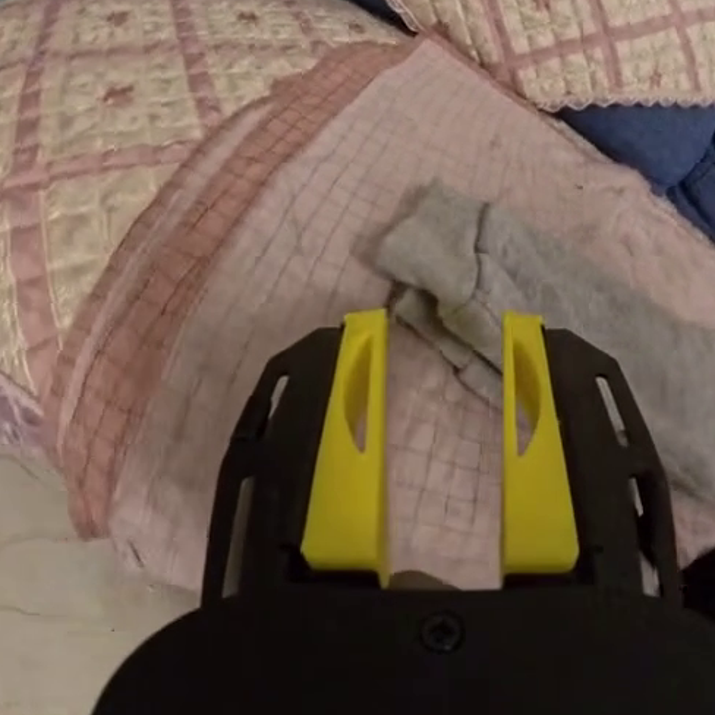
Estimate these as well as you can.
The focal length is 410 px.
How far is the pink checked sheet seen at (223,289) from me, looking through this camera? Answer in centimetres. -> 35.2 centimeters.
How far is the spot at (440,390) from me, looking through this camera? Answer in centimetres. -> 37.6 centimeters.
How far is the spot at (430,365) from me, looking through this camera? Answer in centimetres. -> 38.3 centimeters.
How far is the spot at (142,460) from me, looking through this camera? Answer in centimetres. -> 29.9 centimeters.
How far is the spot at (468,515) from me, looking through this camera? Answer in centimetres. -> 34.3 centimeters.
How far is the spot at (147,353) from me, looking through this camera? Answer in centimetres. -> 31.6 centimeters.
